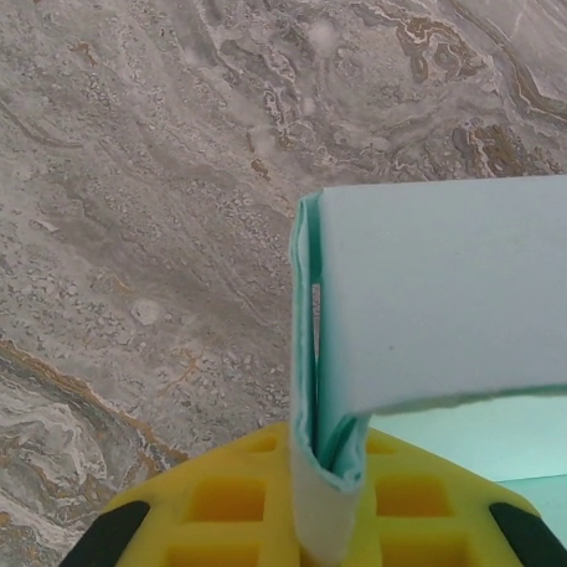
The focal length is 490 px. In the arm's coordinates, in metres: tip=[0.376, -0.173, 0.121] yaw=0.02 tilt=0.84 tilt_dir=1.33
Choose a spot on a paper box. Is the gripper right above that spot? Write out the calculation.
Paper box: pixel (504, 294)
Going straight down, the gripper lands at: (318, 453)
Error right in the image ≈ 0.007 m
Error up in the image ≈ 0.017 m
Image right, in the arm's axes = (cos(yaw), sin(yaw)) = (cos(0.02), sin(0.02)) = (1.000, 0.020)
Image up, in the arm's axes = (-sin(yaw), cos(yaw)) = (-0.020, 1.000)
Move = error right · image right + error up · image up = 0.007 · (1.000, 0.020) + 0.017 · (-0.020, 1.000) = (0.007, 0.017) m
Target = tip + move = (0.376, -0.173) + (0.007, 0.017) = (0.383, -0.156) m
Length of the move = √(0.007² + 0.017²) = 0.018 m
Lined up (within 0.02 m)? 0.018 < 0.02, so yes
